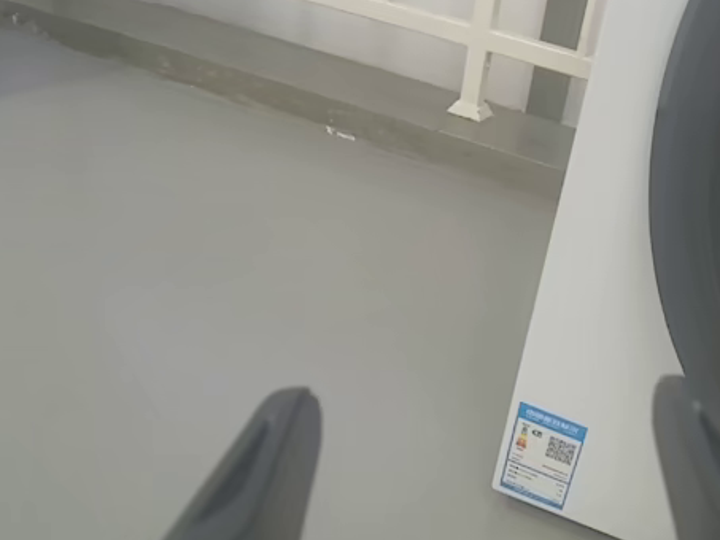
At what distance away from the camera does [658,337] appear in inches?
23.60

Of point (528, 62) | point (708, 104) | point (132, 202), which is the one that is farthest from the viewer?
point (528, 62)

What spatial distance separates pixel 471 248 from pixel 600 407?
0.607 meters

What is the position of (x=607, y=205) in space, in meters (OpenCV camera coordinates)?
(0.189, -0.050, 0.579)

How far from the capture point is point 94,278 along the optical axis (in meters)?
1.077

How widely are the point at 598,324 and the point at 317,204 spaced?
76.2 centimetres

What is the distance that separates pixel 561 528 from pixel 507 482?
2.94 inches

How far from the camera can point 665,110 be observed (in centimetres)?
50.6

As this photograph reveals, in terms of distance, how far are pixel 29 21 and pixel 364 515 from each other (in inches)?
61.40

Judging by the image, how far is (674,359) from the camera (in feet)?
1.965

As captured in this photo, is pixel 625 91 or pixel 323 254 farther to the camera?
pixel 323 254

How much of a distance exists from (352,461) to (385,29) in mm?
1133

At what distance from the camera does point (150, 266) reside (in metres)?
1.109

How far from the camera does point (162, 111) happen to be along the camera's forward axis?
1.604 m

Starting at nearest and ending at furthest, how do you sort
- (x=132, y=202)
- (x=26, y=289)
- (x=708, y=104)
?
(x=708, y=104)
(x=26, y=289)
(x=132, y=202)

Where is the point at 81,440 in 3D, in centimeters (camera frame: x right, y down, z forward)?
(-26.9, 17.0, 81.4)

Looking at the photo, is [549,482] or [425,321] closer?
[549,482]

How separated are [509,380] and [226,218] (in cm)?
53.6

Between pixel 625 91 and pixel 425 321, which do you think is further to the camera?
pixel 425 321

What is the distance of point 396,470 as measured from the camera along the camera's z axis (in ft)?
2.615

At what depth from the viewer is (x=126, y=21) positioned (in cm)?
183.7

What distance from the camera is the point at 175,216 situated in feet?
4.059

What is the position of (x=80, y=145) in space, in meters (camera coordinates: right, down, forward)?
(-0.461, -0.206, 1.427)
